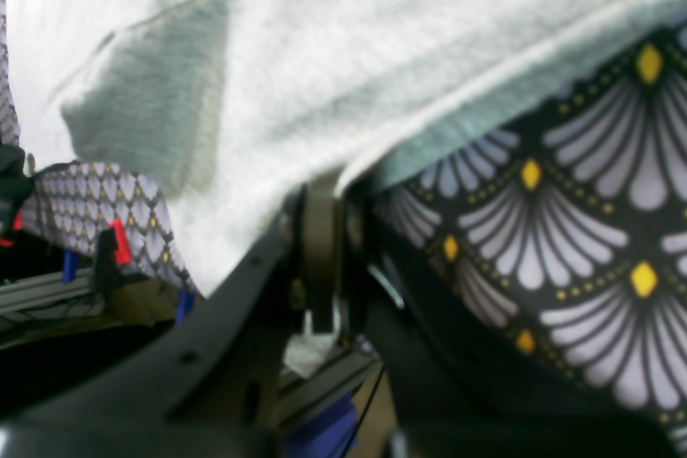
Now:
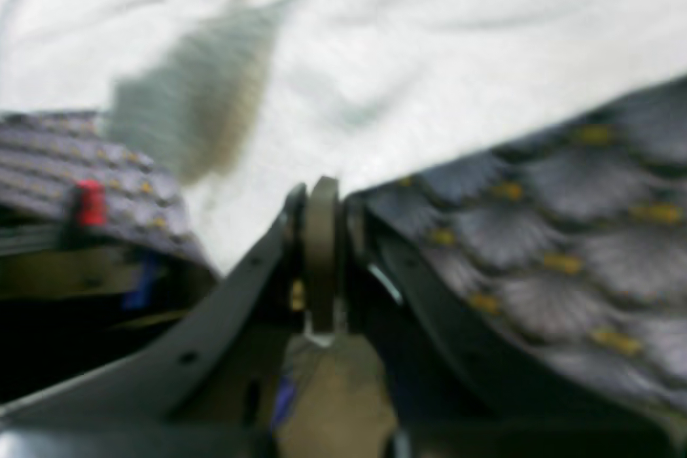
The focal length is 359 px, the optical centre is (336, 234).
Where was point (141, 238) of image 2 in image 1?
[157, 275]
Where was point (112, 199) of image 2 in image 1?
[132, 237]
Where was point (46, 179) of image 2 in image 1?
[90, 224]
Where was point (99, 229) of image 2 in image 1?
[127, 268]
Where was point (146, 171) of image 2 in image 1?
[152, 205]
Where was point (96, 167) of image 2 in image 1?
[118, 207]
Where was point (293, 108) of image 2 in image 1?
[255, 113]
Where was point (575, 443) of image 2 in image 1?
on the gripper
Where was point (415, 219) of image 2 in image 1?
[408, 233]
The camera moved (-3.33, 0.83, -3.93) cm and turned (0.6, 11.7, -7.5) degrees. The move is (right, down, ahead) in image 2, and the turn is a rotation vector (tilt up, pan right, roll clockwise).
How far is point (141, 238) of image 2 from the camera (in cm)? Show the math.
In image 1: (157, 275)
Lens distortion: small
With the camera's turn undone = (157, 275) rotated by (-0.6, -11.7, 7.5) degrees = (48, 252)
Disparity in x = 48 - 141 = -93 px
Pixels from centre = 48 - 336 = -288 px
Depth = (focal length * move right - pixels from centre * move ahead) / disparity = (359 * (-3.33) - (-288) * (-3.93)) / (-93) = (-1195.47 - 1131.84) / (-93) = -2327.31 / (-93) = 25.0 cm
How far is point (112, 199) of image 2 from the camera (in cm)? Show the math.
In image 1: (132, 237)
Lens distortion: small
With the camera's turn undone = (132, 237) rotated by (-0.6, -11.7, 7.5) degrees = (22, 205)
Disparity in x = 22 - 112 = -90 px
Pixels from centre = 22 - 336 = -314 px
Depth = (focal length * move right - pixels from centre * move ahead) / disparity = (359 * (-3.33) - (-314) * (-3.93)) / (-90) = (-1195.47 - 1234.02) / (-90) = -2429.49 / (-90) = 27.0 cm
